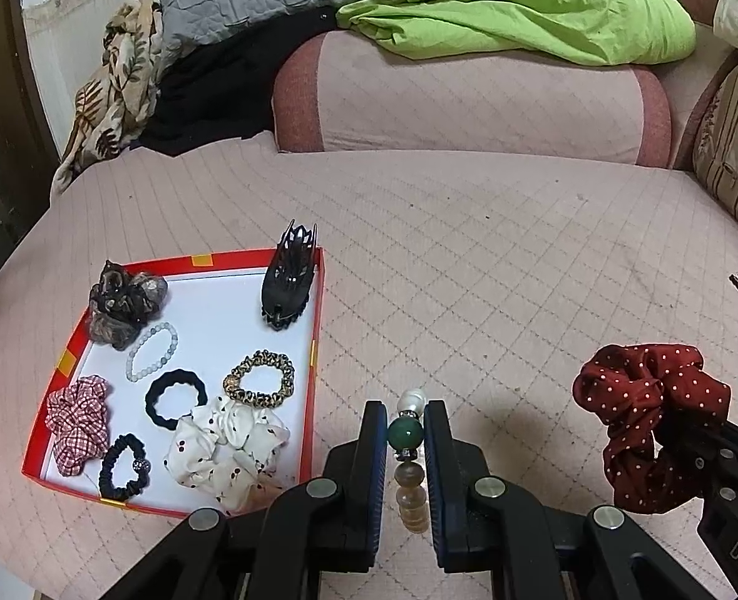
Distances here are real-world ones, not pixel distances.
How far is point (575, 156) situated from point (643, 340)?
45.6 centimetres

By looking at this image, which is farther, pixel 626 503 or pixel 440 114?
pixel 440 114

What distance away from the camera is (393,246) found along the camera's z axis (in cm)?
42.1

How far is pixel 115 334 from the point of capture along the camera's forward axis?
30.9 cm

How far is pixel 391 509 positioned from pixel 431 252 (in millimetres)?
272

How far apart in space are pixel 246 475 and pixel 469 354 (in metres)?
0.200

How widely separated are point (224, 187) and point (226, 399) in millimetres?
404

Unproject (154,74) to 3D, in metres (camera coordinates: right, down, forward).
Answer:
(-0.481, -0.492, 0.643)

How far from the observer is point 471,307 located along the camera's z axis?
35.0 cm

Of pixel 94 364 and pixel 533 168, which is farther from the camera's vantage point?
pixel 533 168

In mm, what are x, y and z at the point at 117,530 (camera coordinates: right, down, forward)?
(-193, 166, 204)

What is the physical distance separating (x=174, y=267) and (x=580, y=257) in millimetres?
456

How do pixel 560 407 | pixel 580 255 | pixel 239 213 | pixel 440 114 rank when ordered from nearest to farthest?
pixel 560 407 < pixel 580 255 < pixel 239 213 < pixel 440 114

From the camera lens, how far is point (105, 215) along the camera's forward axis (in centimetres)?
54.0

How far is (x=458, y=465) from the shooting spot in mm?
86

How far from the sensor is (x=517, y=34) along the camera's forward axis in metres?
0.506

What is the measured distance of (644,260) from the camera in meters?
0.381

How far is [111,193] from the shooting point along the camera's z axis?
59.2 cm

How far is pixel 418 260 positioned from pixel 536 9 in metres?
0.550

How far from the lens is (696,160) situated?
0.539 metres

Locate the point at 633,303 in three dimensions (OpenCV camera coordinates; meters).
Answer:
(0.278, 0.001, 0.338)

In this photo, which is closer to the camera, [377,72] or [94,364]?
[94,364]

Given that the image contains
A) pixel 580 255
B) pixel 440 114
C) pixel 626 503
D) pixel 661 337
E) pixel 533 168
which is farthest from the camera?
pixel 440 114
